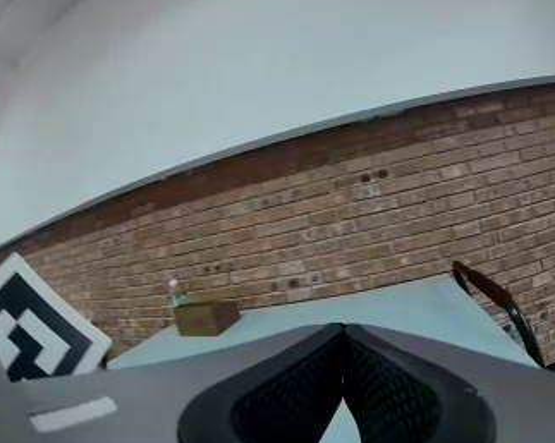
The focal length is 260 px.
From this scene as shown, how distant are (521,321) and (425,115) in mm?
806

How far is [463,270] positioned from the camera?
653mm

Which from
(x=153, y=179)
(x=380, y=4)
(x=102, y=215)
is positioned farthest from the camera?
(x=102, y=215)

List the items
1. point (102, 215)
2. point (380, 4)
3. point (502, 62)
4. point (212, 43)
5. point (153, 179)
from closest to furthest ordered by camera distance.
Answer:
point (502, 62)
point (380, 4)
point (212, 43)
point (153, 179)
point (102, 215)

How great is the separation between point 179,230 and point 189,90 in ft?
2.09

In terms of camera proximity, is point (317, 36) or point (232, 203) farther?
point (232, 203)

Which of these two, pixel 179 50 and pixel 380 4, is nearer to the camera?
pixel 380 4

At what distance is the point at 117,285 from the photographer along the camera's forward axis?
1.45m

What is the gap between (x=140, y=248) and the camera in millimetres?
1359

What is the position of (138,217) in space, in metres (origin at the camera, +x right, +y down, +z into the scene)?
(-0.733, -0.014, 1.349)

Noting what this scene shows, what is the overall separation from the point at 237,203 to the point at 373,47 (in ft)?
2.73

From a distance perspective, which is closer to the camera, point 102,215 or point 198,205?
point 198,205

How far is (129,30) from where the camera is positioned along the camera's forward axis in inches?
46.95

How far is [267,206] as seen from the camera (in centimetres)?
109.2

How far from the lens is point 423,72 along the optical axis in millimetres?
717

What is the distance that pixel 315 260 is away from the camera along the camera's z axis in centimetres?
103.4

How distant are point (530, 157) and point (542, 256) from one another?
42.4 cm

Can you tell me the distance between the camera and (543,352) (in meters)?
0.70

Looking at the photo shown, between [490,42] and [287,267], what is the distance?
1.21 metres

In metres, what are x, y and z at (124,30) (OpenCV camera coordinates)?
(-0.928, -1.033, 1.209)

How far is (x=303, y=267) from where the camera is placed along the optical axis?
105.3 cm

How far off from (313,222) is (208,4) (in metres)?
1.13

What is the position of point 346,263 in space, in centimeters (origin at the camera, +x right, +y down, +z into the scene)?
(26.5, 17.0, 99.1)
